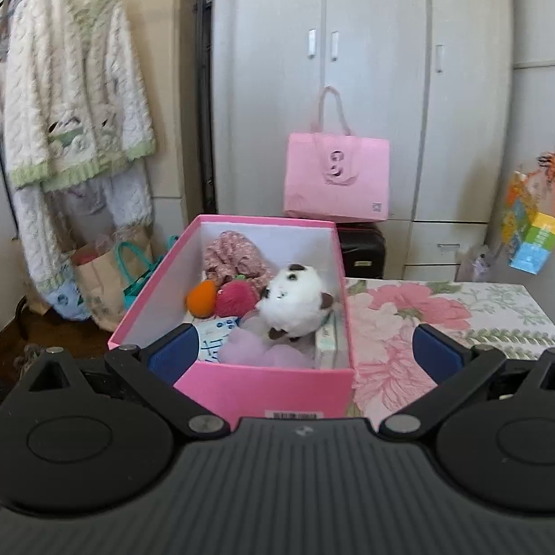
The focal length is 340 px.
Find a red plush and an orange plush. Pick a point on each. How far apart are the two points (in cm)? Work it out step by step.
Red plush: pixel (236, 297), depth ≈ 41.4 cm
Orange plush: pixel (201, 299), depth ≈ 42.0 cm
Gap across the image ≈ 4.9 cm
Depth gap = 42.0 − 41.4 = 0.6 cm
Total distance = √(gap across the image² + depth gap²) = √(4.9² + 0.6²) = 4.9 cm
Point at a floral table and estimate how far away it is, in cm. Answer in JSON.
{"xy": [456, 317], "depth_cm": 46.1}
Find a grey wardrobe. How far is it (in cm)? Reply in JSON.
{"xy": [370, 84], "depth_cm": 95.8}
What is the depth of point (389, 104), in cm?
98.8
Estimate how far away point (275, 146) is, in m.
1.049
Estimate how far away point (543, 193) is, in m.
0.762
